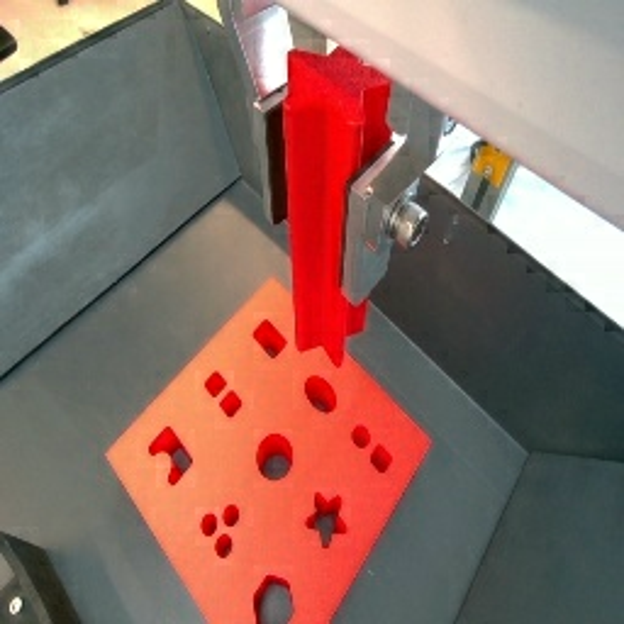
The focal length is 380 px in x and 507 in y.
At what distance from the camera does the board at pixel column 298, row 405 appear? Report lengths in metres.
0.394 metres
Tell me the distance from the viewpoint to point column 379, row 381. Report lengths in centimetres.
46.4 centimetres
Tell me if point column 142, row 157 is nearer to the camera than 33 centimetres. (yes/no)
no
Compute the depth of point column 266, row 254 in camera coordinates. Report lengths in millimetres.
540 millimetres
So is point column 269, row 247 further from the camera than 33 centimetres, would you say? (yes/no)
yes
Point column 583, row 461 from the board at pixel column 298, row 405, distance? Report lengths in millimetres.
295 millimetres
